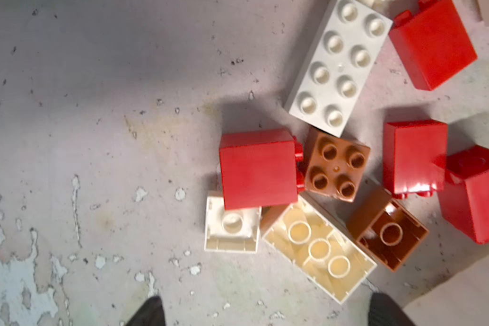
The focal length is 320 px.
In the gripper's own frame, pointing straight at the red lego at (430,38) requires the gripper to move up.
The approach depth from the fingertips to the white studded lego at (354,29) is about 10.6 cm.
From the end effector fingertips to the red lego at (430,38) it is 15.0 cm.
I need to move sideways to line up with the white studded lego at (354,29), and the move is 4.6 cm to the right.
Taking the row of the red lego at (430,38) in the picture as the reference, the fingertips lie below it.
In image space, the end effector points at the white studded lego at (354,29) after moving up.
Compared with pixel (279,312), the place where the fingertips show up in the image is higher.
